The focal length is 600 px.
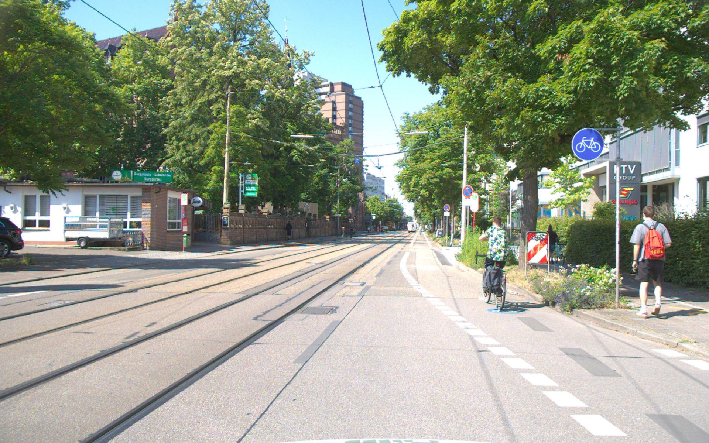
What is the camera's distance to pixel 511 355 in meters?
6.97

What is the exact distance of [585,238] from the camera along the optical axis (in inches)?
947

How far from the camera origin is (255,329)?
891 centimetres

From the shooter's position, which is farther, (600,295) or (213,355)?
(600,295)

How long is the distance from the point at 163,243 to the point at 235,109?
1619 centimetres

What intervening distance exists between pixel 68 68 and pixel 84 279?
722 cm

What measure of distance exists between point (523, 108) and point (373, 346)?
682cm

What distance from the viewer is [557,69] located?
12.3 meters

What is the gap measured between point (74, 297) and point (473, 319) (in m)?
8.47

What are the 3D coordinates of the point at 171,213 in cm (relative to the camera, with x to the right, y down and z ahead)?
(-1139, -28, 3603)

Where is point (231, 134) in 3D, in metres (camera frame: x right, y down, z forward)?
(-10.18, -6.25, 47.09)

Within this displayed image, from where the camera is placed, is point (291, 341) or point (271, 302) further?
point (271, 302)

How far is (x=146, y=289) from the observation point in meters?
14.4

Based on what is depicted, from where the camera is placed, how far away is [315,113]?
69.4 meters

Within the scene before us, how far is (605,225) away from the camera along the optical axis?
21265mm

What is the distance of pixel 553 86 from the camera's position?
39.9 ft

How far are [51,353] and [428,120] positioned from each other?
50.0m

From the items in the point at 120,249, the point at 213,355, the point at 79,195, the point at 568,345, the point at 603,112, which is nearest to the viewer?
the point at 213,355

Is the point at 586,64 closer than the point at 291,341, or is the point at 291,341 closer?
the point at 291,341

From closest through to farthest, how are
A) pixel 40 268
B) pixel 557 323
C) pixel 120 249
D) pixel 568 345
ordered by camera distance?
pixel 568 345
pixel 557 323
pixel 40 268
pixel 120 249

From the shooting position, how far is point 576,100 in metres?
11.9

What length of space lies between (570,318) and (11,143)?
21.6 m

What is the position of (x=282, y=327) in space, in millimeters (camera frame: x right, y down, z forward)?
(-1169, 1566, 8936)
